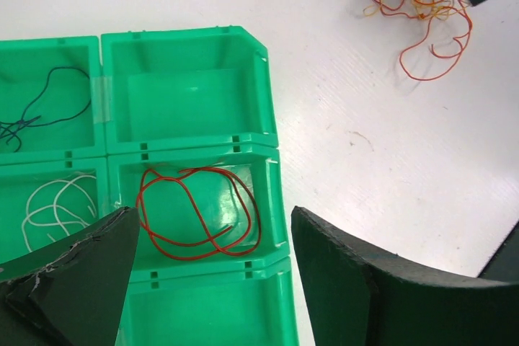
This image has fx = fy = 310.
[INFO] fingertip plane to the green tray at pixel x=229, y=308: 3.4 centimetres
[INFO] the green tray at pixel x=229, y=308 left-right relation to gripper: right
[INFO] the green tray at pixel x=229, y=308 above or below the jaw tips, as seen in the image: below
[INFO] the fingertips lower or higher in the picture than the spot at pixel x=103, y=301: higher
